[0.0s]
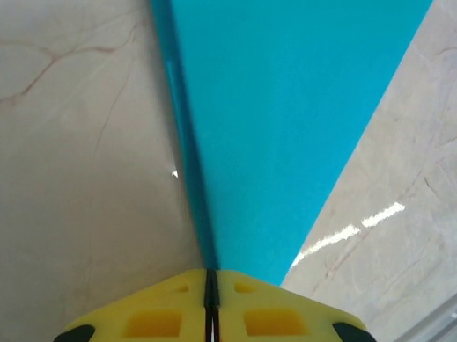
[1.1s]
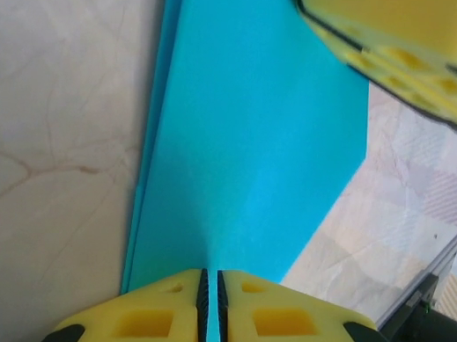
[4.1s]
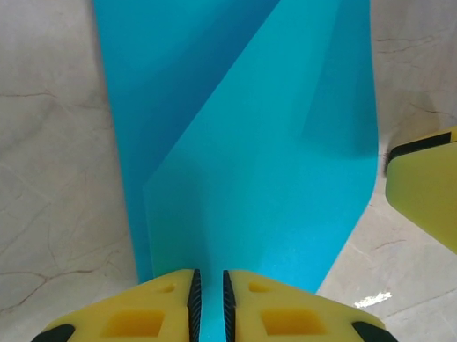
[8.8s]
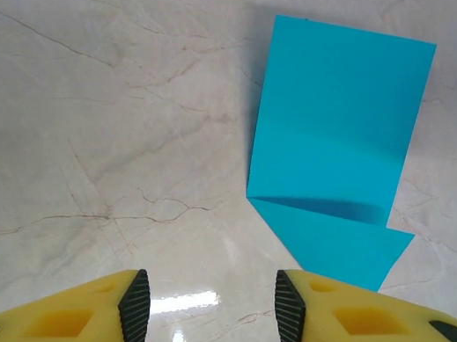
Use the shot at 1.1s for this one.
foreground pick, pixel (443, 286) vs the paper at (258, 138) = The paper at (258, 138).
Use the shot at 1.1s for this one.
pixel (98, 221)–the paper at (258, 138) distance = 5 cm.
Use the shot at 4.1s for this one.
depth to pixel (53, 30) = 8 cm.
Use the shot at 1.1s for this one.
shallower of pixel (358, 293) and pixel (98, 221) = Pixel (98, 221).
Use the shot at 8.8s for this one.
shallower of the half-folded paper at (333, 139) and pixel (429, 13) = The half-folded paper at (333, 139).
